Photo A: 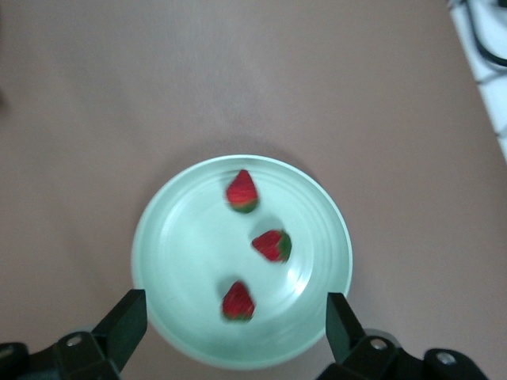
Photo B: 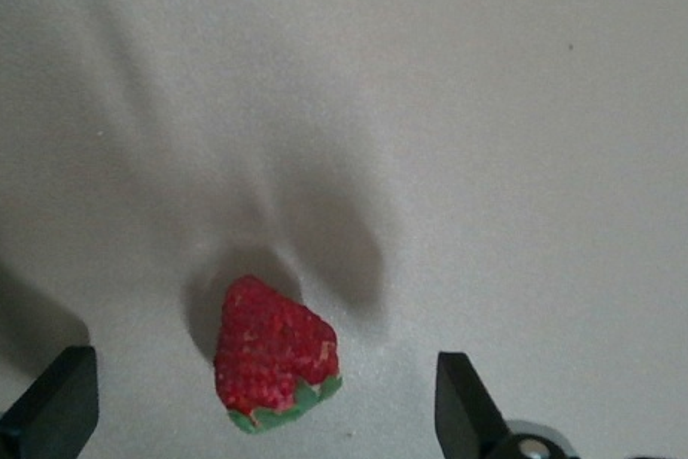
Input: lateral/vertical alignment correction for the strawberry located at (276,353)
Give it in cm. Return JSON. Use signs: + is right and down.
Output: {"right_cm": 0.4, "down_cm": -2.2}
